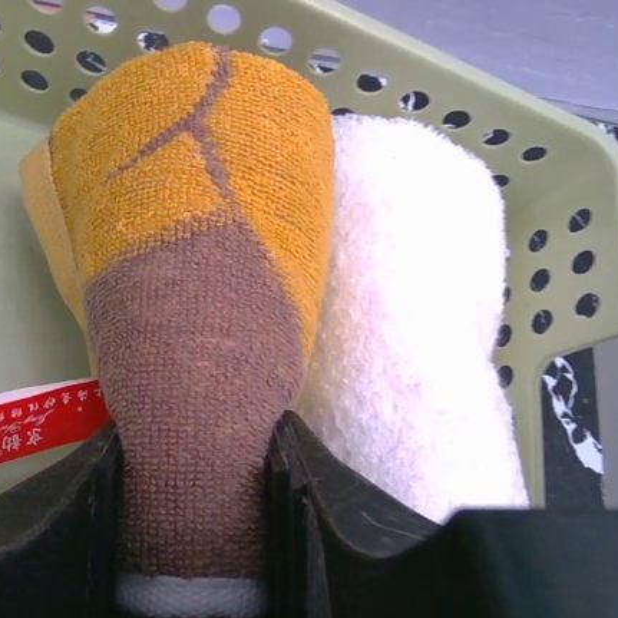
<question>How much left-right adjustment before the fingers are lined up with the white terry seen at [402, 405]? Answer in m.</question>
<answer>Right 0.052m</answer>
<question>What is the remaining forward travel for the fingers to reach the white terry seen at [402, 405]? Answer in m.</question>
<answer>About 0.009m</answer>
